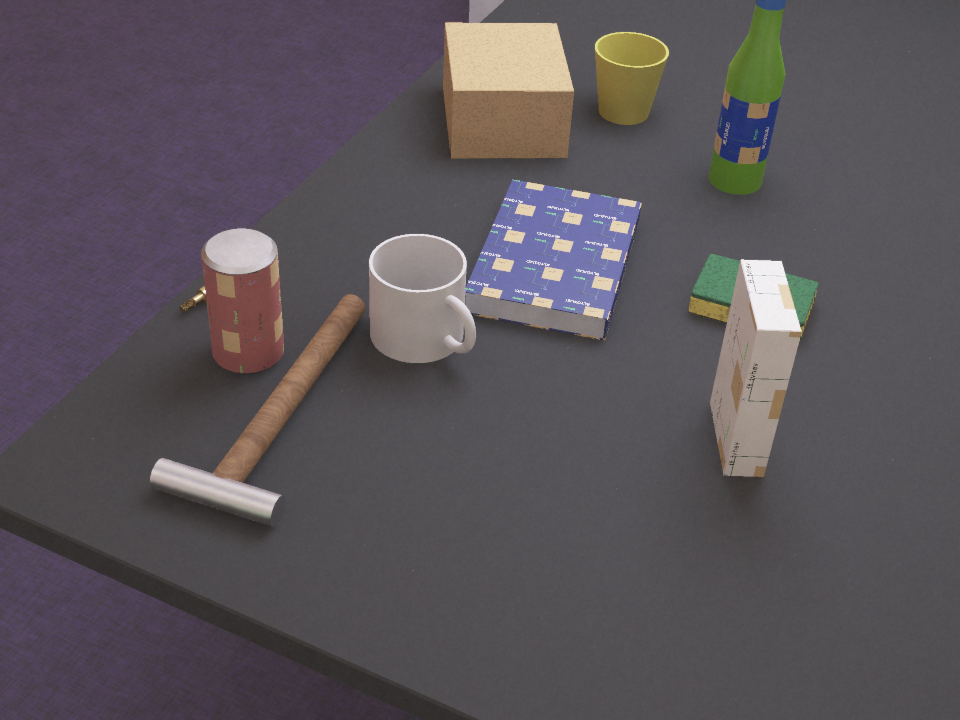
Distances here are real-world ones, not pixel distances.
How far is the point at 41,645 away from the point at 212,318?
819mm

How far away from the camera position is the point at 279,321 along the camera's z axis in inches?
47.66

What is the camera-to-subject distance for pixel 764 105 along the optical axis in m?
1.415

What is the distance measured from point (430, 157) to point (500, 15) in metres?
0.370

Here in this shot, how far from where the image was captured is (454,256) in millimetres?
1252

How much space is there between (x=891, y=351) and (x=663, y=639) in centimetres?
43.7

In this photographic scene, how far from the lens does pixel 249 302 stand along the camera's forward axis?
116.6cm

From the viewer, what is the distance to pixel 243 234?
1.181m

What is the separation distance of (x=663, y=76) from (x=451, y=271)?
22.17 inches

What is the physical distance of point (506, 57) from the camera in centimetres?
152.2

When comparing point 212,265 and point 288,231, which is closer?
point 212,265

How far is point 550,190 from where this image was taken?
4.687ft

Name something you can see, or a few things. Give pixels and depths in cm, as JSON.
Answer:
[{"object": "bolt", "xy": [194, 300], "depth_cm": 128.6}, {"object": "can", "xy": [243, 300], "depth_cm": 116.3}]

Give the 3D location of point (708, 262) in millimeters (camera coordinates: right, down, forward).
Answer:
(230, -98, 1344)

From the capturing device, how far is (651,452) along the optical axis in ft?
3.838

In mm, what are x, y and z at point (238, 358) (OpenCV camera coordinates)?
(-219, -1, 1207)

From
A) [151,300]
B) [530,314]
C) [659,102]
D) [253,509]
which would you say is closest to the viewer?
[253,509]

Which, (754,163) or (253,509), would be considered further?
(754,163)
